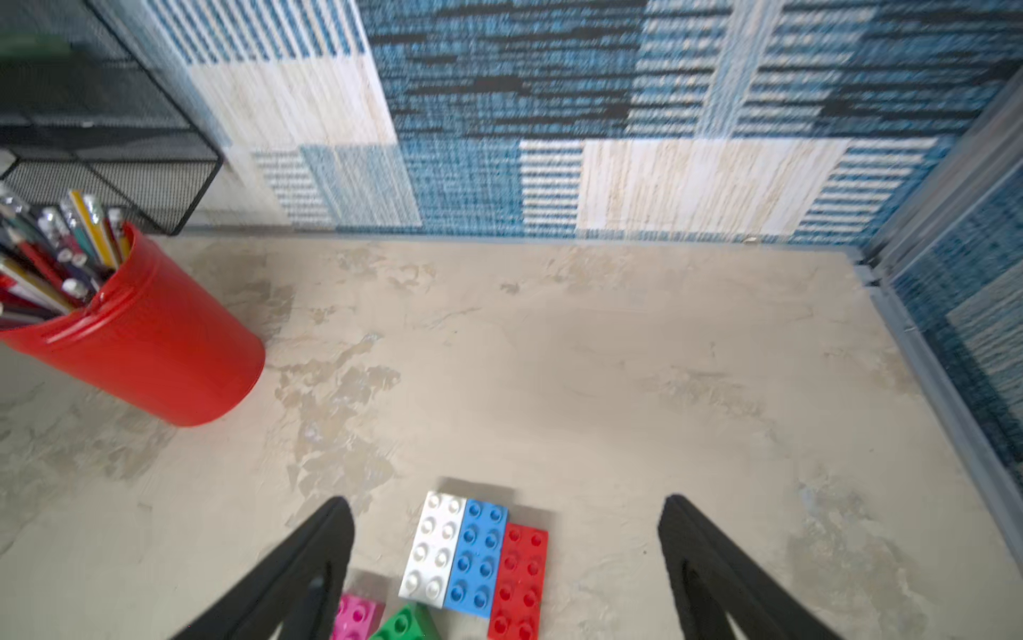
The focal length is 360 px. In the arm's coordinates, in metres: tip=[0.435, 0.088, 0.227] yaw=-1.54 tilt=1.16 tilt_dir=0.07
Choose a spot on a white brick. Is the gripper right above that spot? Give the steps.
White brick: at (433, 549)
Where the gripper would land: (529, 592)
Offset right in the image ≈ -0.068 m
Offset up in the image ≈ 0.024 m
Image right, in the arm's axes = (cos(yaw), sin(yaw)) = (cos(-1.54), sin(-1.54)) = (0.031, -1.000)
Image up, in the arm's axes = (-sin(yaw), cos(yaw)) = (1.000, 0.031)
Move = offset right · image right + offset up · image up = -0.068 · (0.031, -1.000) + 0.024 · (1.000, 0.031) = (0.022, 0.069) m
Goal = tip + move = (0.435, 0.088) + (0.022, 0.069) = (0.457, 0.157) m
Length of the move = √(0.022² + 0.069²) = 0.072 m
Lined up (within 0.02 m)? 0.072 ≥ 0.02, so no
